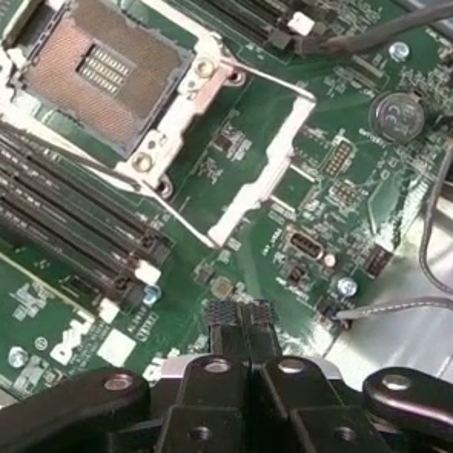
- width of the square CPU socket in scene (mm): 59
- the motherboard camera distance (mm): 254
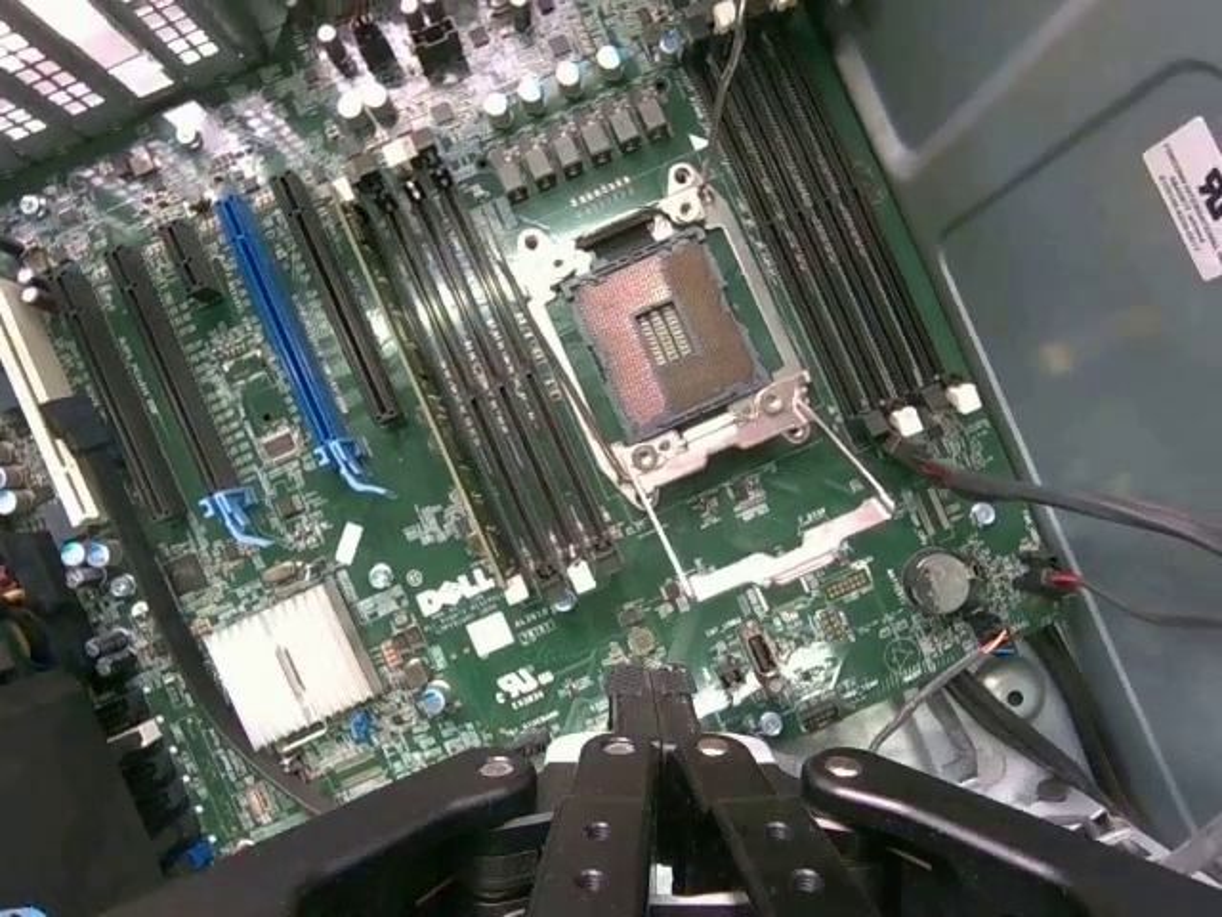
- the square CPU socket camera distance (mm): 254
